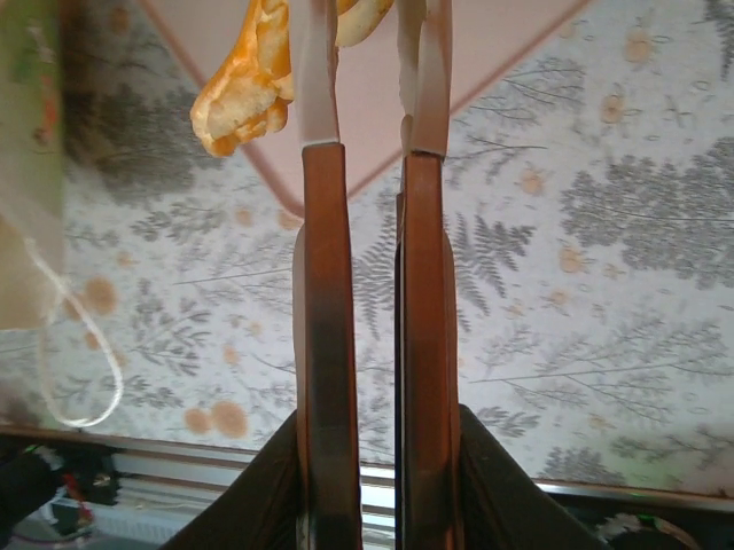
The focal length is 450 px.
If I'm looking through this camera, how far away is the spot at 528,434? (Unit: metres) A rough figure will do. 0.34
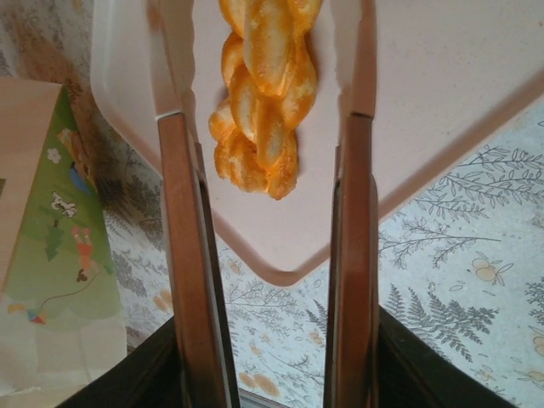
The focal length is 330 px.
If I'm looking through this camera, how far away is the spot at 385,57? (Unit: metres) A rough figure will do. 0.17
